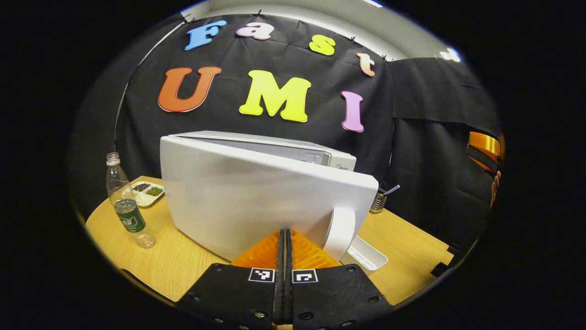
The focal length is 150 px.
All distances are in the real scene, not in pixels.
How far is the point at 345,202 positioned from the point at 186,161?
7.85 inches

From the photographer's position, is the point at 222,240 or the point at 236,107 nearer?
the point at 222,240

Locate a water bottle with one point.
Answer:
[128, 202]

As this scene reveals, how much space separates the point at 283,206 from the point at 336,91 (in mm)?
854

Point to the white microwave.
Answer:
(274, 142)

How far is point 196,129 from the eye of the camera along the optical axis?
54.3 cm

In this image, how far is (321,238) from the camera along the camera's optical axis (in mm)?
143

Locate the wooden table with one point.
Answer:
[183, 261]

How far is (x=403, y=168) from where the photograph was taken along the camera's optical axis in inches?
32.86

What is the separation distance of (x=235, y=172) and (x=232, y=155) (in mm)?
20

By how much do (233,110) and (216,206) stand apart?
582 mm

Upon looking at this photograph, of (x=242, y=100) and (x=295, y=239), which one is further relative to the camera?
(x=242, y=100)

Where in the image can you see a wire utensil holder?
(380,199)

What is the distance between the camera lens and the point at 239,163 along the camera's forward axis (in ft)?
0.46

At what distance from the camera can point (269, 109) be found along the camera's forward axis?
2.143 feet

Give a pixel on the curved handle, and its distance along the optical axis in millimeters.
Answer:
[341, 231], 111 millimeters

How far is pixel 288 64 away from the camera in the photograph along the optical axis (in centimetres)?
61.7

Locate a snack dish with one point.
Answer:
(146, 190)

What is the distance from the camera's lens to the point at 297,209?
0.14m

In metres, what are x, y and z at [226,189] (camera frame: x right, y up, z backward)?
(-0.073, -0.029, -0.152)

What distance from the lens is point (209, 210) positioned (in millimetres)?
169

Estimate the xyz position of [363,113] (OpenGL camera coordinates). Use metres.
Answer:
(0.463, 0.391, -0.804)
